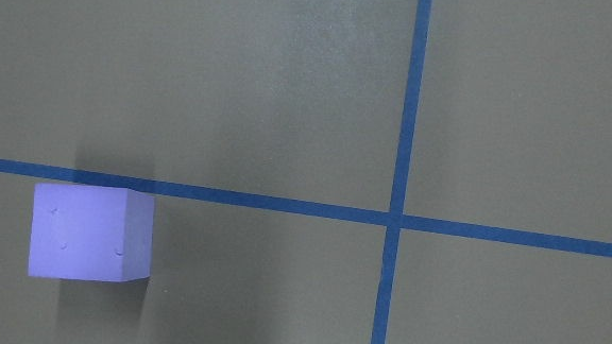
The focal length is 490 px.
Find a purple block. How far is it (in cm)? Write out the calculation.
Pixel: (91, 230)
Endpoints: (32, 229), (150, 237)
Span in pixels = sqrt((150 - 32)^2 + (237 - 229)^2) = 118 px
Actual span ≈ 7.9 cm
Depth = focal length * actual span / span in pixels = 490 * 7.9 / 118 = 32.8 cm
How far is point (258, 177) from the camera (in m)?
0.370
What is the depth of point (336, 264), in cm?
36.6
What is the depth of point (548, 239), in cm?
36.0
